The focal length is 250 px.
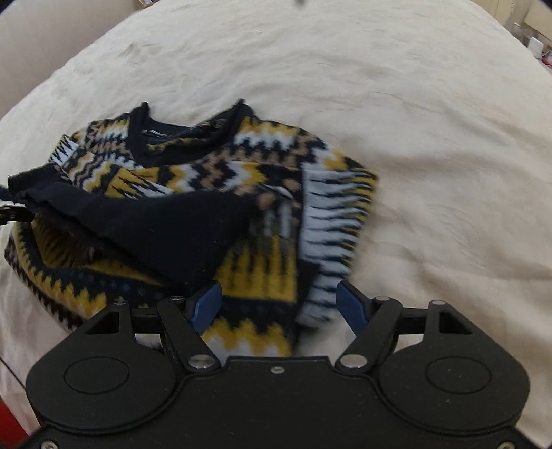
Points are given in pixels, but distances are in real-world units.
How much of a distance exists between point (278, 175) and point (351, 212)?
0.236 feet

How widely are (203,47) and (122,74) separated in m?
0.182

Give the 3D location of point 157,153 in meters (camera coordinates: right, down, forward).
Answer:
(-0.135, -0.082, 0.268)

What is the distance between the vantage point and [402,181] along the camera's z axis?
21.7cm

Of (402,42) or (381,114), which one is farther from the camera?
(402,42)

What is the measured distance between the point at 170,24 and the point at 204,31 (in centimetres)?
20.9

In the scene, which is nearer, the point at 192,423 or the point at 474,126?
the point at 192,423

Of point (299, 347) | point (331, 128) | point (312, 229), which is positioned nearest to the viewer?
point (299, 347)

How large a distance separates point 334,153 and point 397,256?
0.366ft

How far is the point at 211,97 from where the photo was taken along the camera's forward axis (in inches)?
12.23

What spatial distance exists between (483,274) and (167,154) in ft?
1.079

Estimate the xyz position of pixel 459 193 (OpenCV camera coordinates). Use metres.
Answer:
(0.169, -0.029, 0.194)

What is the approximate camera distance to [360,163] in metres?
0.231

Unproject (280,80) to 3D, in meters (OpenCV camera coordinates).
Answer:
(0.006, -0.189, 0.305)

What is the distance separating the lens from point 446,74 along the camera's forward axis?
29.7 cm

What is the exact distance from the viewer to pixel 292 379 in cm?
5.1

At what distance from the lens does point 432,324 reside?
6.8 centimetres

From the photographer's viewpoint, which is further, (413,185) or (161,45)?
(161,45)

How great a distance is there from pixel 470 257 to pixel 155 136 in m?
0.360

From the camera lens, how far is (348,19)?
1.374 ft

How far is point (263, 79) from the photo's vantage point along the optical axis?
12.26 inches

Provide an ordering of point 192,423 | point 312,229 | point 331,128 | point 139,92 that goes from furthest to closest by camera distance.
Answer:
point 139,92 → point 331,128 → point 312,229 → point 192,423

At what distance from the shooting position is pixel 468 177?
0.650 feet
